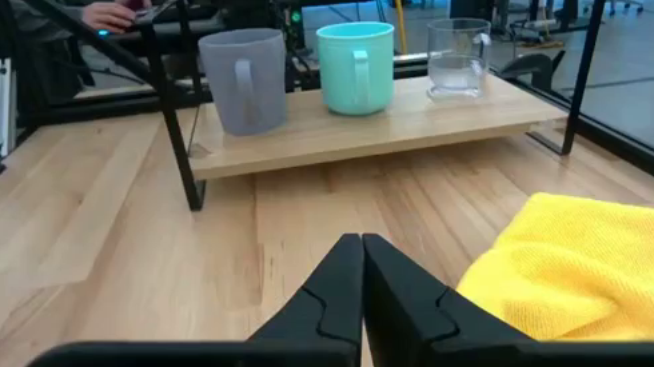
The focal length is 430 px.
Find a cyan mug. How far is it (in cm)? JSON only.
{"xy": [353, 44], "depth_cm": 43.8}
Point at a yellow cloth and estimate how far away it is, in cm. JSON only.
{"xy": [599, 271], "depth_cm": 24.8}
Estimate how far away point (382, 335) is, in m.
0.082
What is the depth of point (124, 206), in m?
0.441
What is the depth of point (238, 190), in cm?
45.4
